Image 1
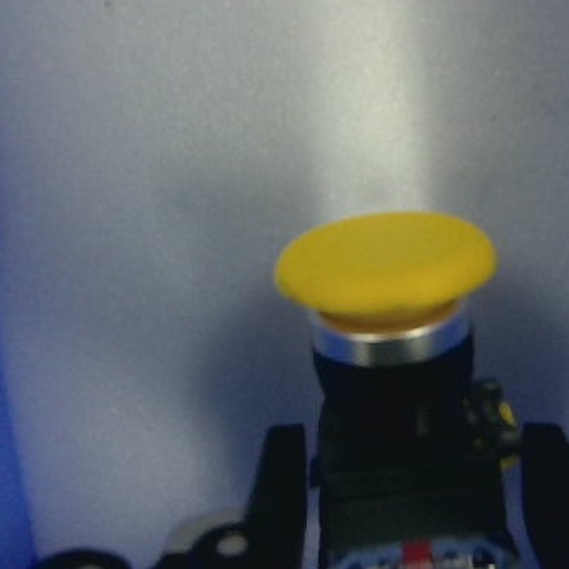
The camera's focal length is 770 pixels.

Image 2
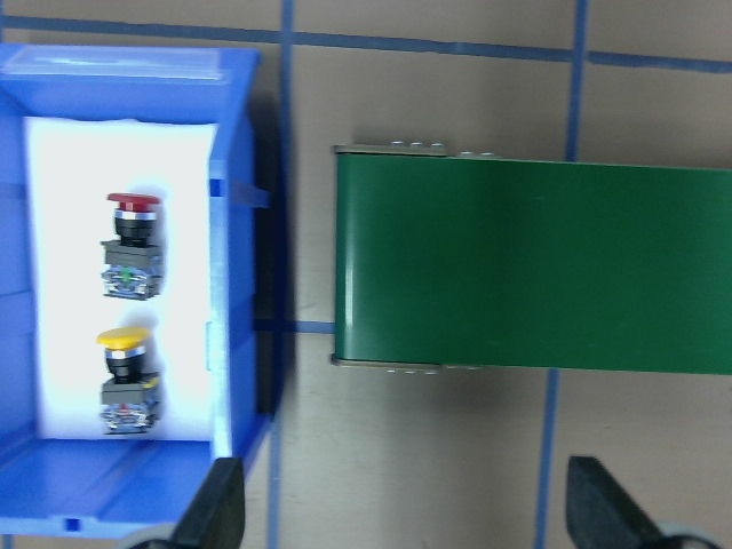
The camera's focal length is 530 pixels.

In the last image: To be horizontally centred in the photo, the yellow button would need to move right.
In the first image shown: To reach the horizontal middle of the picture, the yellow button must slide left.
